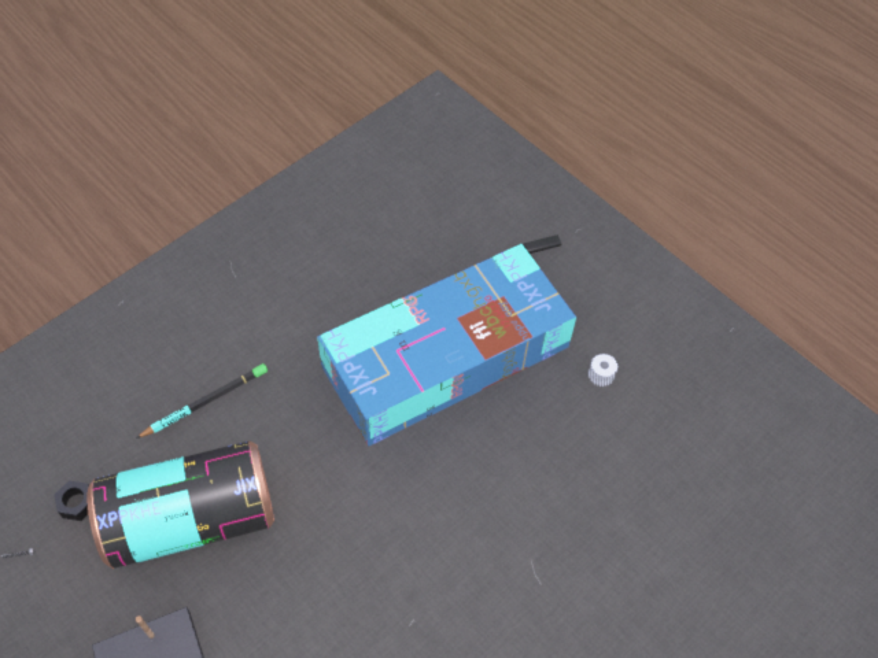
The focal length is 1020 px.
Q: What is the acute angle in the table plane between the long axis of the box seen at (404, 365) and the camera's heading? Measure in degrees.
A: 58 degrees
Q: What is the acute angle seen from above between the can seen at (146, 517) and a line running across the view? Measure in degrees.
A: 16 degrees
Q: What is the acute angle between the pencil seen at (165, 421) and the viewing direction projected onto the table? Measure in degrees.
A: 53 degrees
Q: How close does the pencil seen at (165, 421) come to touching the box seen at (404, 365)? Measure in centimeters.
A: 4.4 cm
